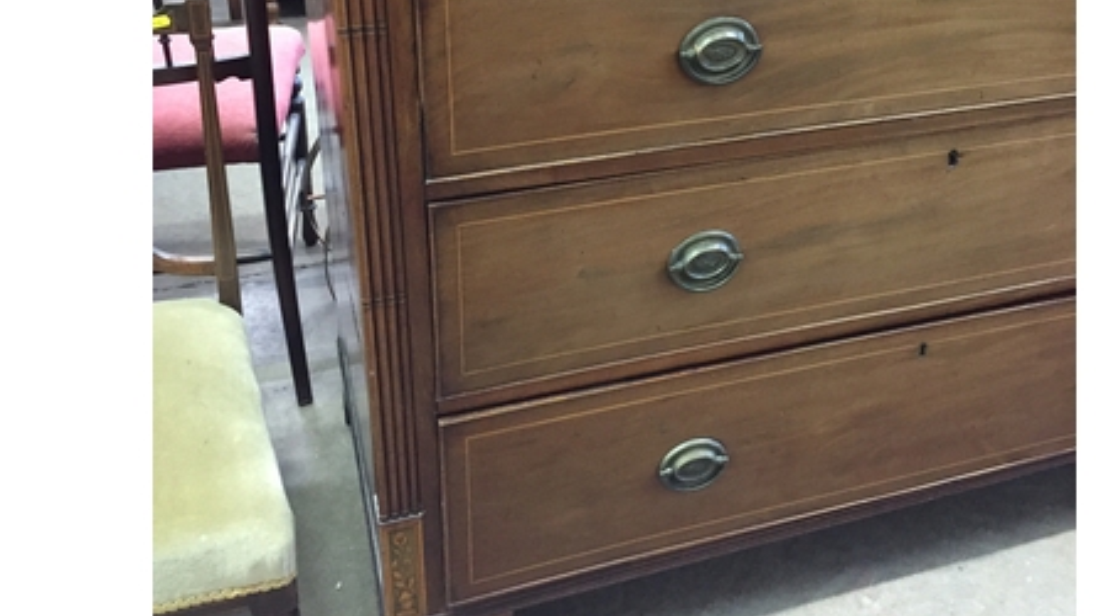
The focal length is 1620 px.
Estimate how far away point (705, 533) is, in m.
2.049
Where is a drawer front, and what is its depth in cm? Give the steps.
Location: (727, 25)
Opposite edges: (427, 75), (1072, 6)
Size in pixels = sqrt((1072 - 427)^2 + (75 - 6)^2) = 649 px
Actual size: about 71.4 cm
Depth = focal length * actual size / size in pixels = 1620 * 71.4 / 649 = 178.2 cm
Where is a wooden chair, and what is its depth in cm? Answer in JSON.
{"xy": [237, 77], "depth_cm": 216.4}
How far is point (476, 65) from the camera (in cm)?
170.0
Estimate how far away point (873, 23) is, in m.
1.843
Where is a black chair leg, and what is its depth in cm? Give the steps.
Location: (284, 277)
Opposite edges: (267, 158), (304, 402)
Size in pixels = sqrt((304 - 267)^2 + (402 - 158)^2) = 247 px
Actual size: about 35.9 cm
Depth = focal length * actual size / size in pixels = 1620 * 35.9 / 247 = 235.5 cm
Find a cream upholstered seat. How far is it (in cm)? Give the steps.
Location: (213, 464)
Opposite edges: (195, 299), (227, 599)
Size in pixels = sqrt((227 - 195)^2 + (599 - 299)^2) = 302 px
Actual size: about 33.5 cm
Depth = focal length * actual size / size in pixels = 1620 * 33.5 / 302 = 179.7 cm
